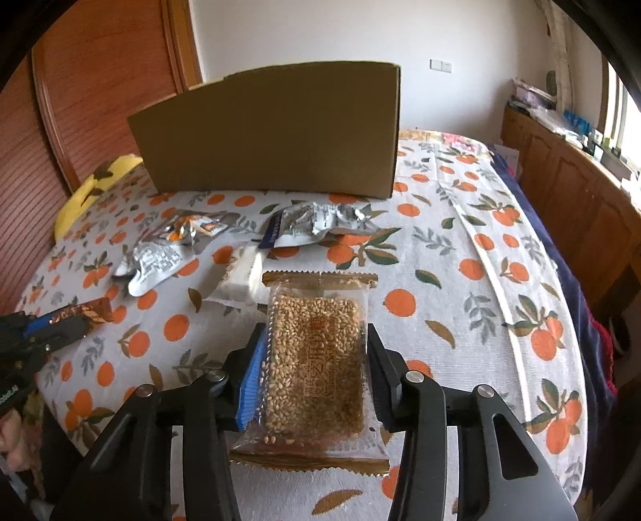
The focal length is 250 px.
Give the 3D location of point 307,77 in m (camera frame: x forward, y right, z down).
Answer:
(0.145, -0.005, -0.140)

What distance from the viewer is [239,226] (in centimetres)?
20.8

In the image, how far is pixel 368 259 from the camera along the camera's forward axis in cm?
16.9

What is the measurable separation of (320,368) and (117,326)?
6.53 inches

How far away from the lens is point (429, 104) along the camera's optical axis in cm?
145.0

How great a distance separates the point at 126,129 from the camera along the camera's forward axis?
633 mm

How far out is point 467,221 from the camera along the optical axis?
0.618ft

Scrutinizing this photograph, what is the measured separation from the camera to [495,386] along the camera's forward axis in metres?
0.097

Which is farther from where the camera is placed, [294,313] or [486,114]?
[486,114]

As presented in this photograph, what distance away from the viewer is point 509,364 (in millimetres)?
103

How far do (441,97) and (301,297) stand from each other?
2055mm

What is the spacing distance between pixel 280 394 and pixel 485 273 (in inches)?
6.27

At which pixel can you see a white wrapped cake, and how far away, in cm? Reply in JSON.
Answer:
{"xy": [240, 277], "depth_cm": 14.8}

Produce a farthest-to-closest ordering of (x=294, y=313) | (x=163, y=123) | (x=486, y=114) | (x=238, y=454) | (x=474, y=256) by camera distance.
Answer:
(x=486, y=114) → (x=163, y=123) → (x=474, y=256) → (x=294, y=313) → (x=238, y=454)

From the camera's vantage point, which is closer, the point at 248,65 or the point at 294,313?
the point at 294,313

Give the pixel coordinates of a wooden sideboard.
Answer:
(569,180)

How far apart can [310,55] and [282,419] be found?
81.50 inches

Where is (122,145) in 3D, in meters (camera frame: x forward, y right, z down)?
(0.641, -0.724, -0.453)

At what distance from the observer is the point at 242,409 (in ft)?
0.212

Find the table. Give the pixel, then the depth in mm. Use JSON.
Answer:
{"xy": [437, 280], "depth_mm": 151}
